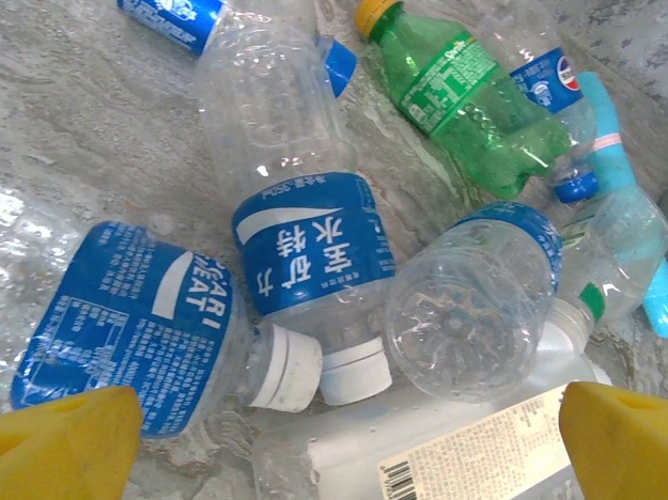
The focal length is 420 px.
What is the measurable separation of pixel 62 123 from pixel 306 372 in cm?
15.2

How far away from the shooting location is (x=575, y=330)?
233 millimetres

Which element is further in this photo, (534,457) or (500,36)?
(500,36)

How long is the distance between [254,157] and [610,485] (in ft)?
0.481

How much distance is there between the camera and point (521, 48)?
0.967ft

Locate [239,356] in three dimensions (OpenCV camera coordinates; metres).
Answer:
(-0.031, 0.035, 0.138)

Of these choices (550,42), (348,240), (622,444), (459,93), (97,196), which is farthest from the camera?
(550,42)

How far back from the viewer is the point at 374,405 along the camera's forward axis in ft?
0.547

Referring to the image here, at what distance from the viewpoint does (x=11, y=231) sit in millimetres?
158

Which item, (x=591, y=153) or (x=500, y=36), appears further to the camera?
(x=591, y=153)

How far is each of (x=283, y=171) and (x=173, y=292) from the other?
0.215 ft

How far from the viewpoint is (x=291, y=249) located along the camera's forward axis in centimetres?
15.6

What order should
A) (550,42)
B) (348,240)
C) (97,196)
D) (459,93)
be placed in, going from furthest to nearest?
(550,42)
(459,93)
(97,196)
(348,240)

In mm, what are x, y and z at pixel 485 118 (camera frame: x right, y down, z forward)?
(92, -80, 250)

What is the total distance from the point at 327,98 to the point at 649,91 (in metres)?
0.590

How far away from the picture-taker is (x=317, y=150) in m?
0.171

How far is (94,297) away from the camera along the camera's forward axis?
0.114m

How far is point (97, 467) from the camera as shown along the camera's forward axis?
8.0cm

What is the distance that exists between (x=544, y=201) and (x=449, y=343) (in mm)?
235

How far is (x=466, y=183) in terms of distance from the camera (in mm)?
299

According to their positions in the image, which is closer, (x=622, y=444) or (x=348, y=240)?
(x=622, y=444)

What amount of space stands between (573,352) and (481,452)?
0.326 feet

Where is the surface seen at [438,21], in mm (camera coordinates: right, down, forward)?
(66, -143, 259)
